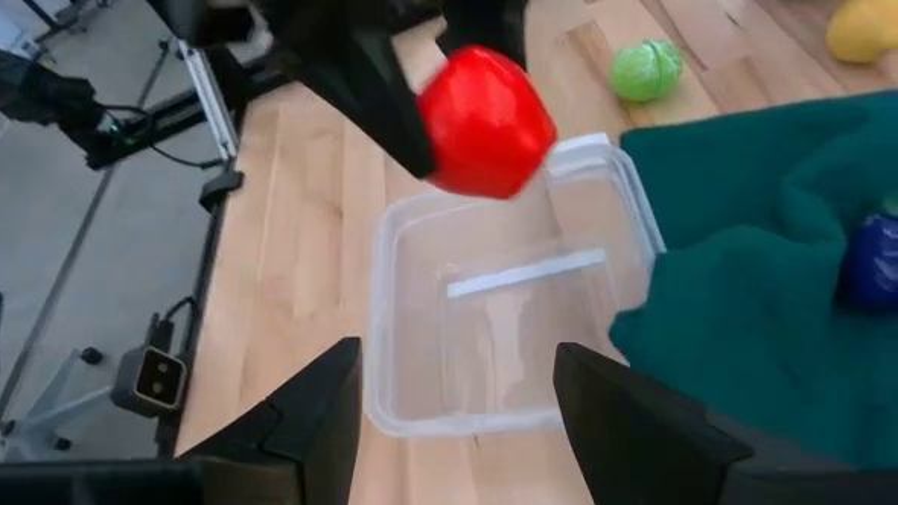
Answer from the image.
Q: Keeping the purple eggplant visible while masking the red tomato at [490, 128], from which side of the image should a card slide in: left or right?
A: left
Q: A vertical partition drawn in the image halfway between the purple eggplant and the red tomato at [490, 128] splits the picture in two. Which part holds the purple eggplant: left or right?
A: right
